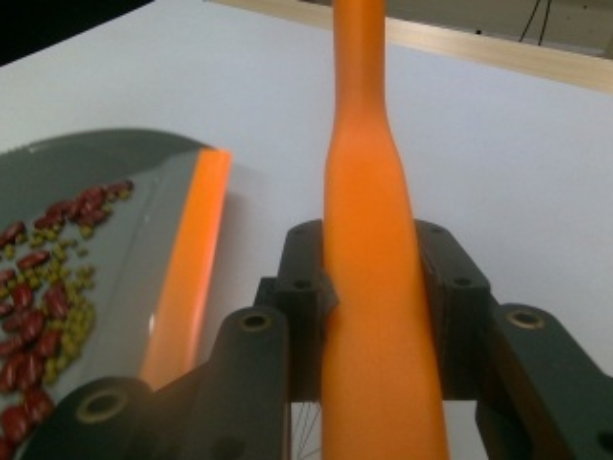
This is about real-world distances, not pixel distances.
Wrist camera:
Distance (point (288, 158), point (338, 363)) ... 20.4 cm
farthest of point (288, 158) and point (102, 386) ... point (288, 158)
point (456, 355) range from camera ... 7.8 cm
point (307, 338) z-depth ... 8.0 cm
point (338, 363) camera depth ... 7.8 cm
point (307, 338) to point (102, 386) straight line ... 3.5 cm
